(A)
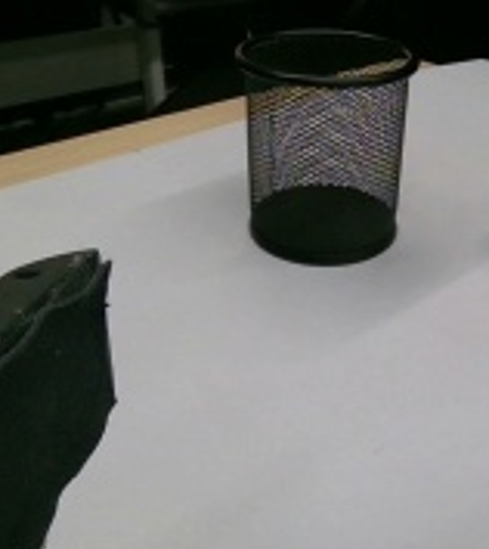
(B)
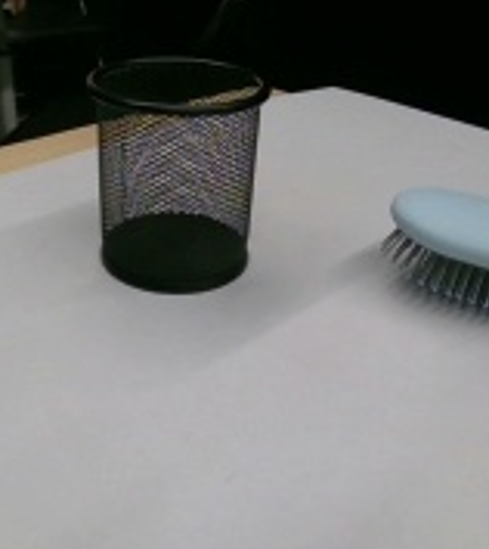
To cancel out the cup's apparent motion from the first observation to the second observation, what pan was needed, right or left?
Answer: Left.
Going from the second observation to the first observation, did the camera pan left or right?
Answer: Left.
